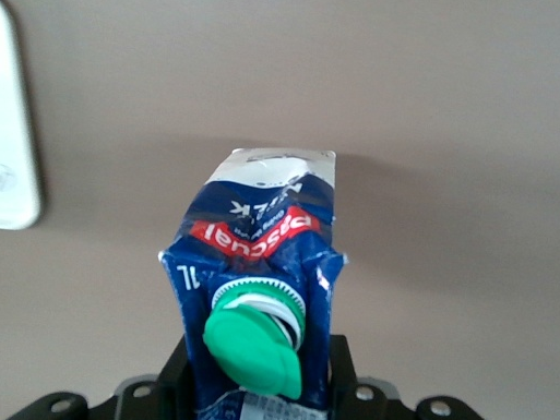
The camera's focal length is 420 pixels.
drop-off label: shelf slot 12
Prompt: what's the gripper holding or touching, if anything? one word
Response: carton

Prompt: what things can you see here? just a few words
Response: a carton, a white object, black gripper parts

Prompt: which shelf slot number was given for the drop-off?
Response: the drop-off is shelf slot 12.

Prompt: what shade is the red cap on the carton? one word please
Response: green

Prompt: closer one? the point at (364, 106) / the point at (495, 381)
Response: the point at (364, 106)

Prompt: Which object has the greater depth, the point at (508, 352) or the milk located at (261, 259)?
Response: the point at (508, 352)

